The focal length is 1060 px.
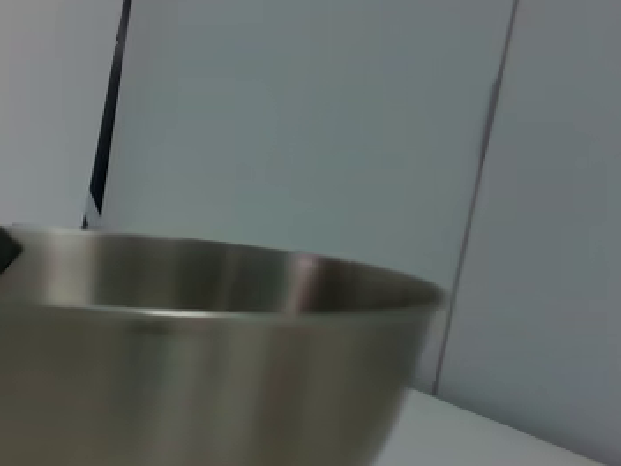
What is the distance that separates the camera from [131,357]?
0.879 feet

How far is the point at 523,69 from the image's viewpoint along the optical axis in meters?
0.666

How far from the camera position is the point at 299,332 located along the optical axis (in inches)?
11.31

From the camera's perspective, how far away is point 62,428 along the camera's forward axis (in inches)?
10.71

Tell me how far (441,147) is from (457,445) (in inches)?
8.26

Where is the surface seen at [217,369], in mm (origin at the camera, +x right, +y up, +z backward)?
(-24, -36, -277)

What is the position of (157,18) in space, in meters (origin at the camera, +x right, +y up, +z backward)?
(-0.133, 0.187, -0.932)

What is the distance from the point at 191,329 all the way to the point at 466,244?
441mm

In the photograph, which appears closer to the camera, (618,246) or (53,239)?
(53,239)

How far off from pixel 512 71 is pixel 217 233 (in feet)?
0.972

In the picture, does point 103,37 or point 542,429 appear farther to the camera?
point 103,37

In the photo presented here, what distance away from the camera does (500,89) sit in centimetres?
67.7

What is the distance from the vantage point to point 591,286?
0.628 meters

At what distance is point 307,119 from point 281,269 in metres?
0.349

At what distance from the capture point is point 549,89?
65.2 centimetres

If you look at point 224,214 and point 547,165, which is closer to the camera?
point 547,165

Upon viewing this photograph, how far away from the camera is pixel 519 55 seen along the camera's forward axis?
0.668 metres

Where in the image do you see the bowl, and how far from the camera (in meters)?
(97, 431), 0.273 meters
